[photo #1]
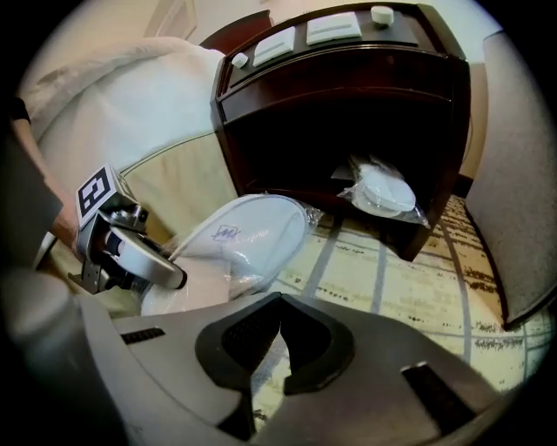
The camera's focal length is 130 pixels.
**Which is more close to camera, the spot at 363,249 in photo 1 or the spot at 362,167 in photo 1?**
The spot at 362,167 in photo 1.

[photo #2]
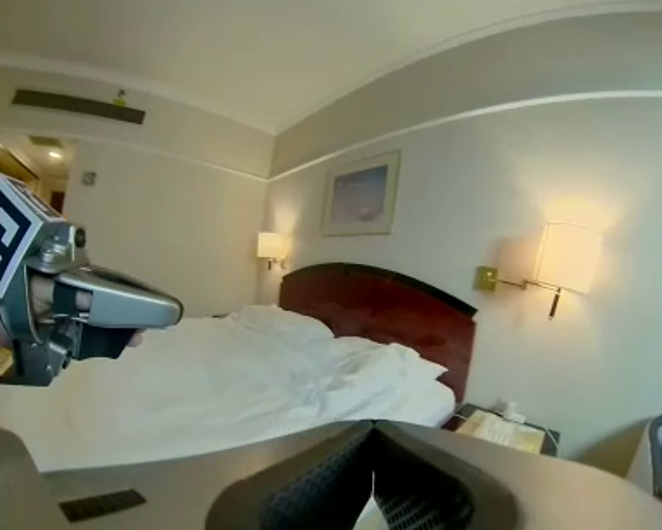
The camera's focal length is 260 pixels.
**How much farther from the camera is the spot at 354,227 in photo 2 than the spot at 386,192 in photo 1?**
1.893 meters.

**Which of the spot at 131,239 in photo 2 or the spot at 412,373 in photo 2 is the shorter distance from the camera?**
The spot at 412,373 in photo 2.

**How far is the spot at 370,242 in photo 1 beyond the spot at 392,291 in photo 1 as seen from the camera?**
0.095 meters.

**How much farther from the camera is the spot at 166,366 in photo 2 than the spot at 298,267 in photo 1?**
0.841 meters.

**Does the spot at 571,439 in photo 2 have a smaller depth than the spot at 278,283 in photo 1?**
Nope.

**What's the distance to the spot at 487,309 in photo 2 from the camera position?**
1.199 meters.

